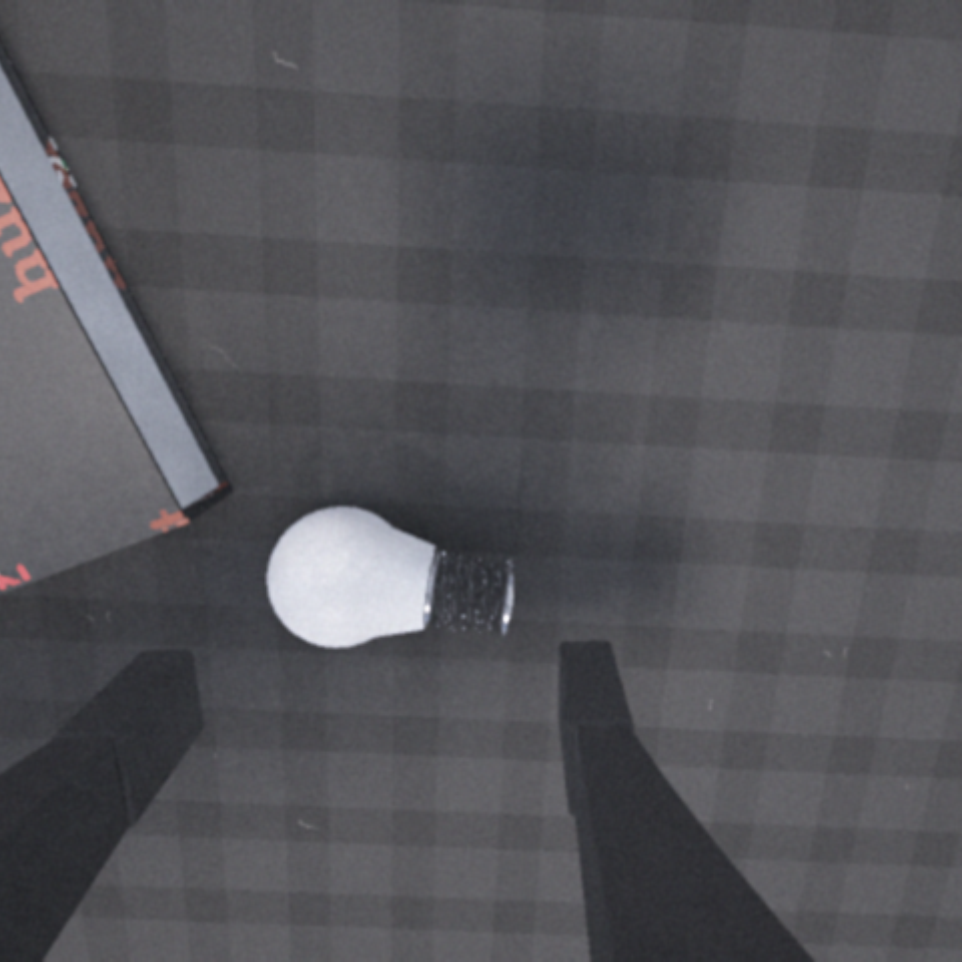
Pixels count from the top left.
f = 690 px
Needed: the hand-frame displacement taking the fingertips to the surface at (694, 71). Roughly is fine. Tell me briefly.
2 inches right, 4 inches up and 2 inches forward in the hand's frame.
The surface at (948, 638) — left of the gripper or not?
No
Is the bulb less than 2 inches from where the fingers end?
Yes
